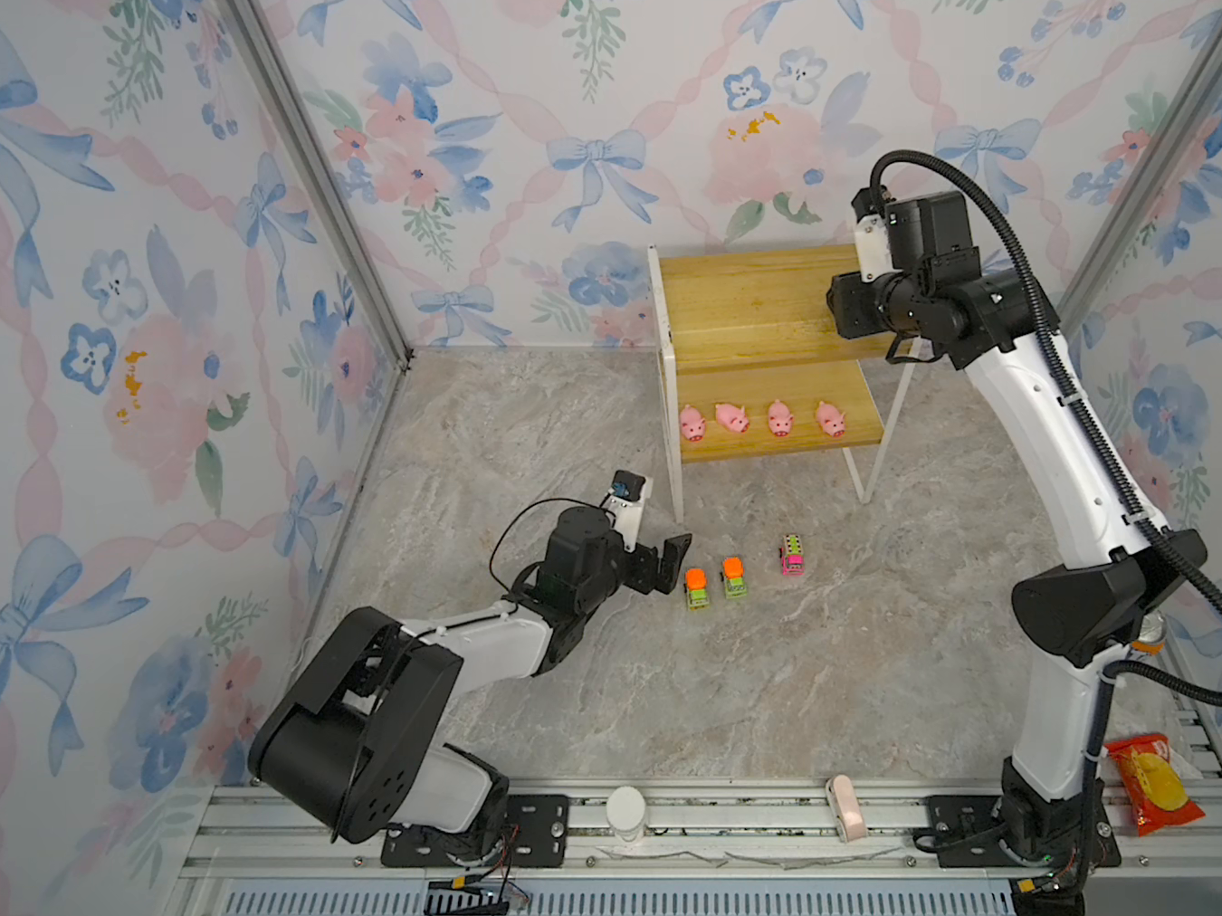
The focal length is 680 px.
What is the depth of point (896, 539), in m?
0.994
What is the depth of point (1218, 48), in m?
0.828
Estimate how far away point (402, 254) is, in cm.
109.9
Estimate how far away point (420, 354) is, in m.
1.231
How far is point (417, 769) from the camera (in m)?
0.474
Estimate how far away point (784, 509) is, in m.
1.020
